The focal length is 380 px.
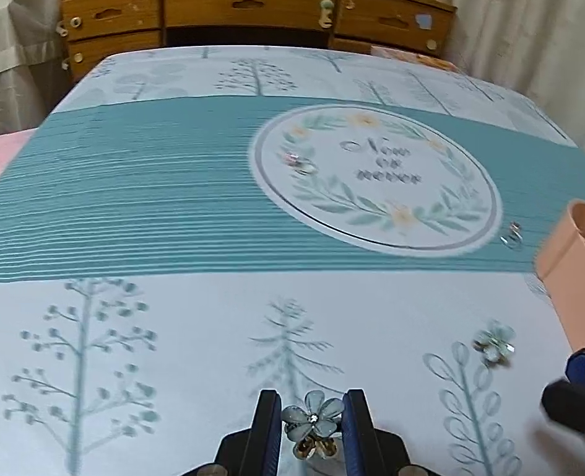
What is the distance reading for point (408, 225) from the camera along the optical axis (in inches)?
9.55

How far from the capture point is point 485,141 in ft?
1.184

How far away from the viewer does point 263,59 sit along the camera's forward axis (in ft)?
1.478

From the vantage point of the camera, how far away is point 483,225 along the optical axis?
0.833 ft

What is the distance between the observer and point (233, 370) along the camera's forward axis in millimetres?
161

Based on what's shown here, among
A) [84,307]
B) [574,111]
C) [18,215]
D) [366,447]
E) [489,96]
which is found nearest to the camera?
[366,447]

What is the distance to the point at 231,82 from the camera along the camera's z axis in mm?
389

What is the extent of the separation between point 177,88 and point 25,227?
8.81 inches

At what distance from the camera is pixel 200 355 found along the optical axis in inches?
6.49

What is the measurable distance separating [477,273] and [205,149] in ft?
0.699

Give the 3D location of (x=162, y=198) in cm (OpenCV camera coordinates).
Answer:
(-8.5, -2.8, 24.2)

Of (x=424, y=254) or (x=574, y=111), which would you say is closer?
(x=424, y=254)

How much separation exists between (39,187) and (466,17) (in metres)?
1.164

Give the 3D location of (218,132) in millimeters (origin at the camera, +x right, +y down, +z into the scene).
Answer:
(-61, -89, 306)

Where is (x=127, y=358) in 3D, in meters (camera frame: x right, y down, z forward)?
(-0.078, 0.053, 0.160)

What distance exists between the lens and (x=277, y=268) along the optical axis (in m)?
0.206

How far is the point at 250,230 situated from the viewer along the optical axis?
22.5cm

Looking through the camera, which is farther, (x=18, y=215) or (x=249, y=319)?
(x=18, y=215)

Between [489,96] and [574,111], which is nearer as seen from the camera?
[489,96]

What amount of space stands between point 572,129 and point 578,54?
0.519 ft

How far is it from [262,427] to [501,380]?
141 mm

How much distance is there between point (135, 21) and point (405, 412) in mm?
1213

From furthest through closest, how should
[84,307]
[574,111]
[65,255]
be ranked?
[574,111]
[65,255]
[84,307]
